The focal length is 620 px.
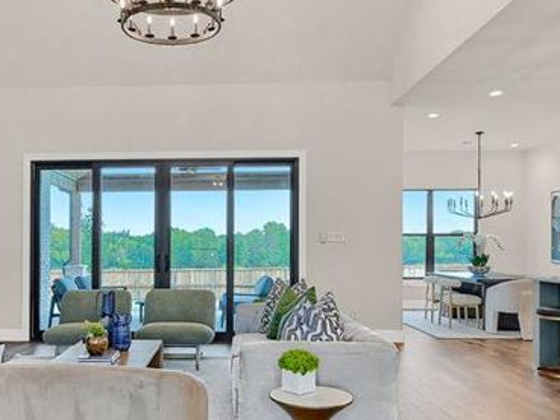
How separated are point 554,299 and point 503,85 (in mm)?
2291

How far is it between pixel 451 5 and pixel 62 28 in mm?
4072

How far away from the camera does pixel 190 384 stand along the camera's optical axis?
2179 millimetres

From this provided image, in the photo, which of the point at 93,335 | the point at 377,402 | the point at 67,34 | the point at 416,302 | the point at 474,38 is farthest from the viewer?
the point at 416,302

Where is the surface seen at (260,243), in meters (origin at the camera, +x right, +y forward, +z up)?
(-0.29, 7.80, -0.44)

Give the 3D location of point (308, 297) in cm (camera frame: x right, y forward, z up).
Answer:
(15, 378, -54)

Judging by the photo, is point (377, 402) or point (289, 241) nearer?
point (377, 402)

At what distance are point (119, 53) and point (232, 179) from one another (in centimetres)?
203

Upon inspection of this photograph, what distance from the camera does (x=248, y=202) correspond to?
25.6ft

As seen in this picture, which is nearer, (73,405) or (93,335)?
(73,405)

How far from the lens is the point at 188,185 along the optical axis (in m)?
7.72

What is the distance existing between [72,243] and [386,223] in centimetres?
393

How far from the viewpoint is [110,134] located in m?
7.59

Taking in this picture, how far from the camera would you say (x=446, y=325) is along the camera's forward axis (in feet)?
30.9

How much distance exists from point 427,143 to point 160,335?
6780 mm

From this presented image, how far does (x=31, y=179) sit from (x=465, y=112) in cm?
565

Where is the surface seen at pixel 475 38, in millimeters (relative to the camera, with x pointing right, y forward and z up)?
(1534, 5376, 1366)

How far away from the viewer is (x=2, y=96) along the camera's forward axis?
750 centimetres

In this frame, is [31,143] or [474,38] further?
[31,143]

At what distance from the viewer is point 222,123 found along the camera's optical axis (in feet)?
25.4

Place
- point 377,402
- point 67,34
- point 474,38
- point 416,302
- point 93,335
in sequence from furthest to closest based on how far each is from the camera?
point 416,302 > point 67,34 > point 474,38 > point 93,335 > point 377,402

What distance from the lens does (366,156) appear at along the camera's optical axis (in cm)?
785

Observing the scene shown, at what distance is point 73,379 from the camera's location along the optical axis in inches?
79.8
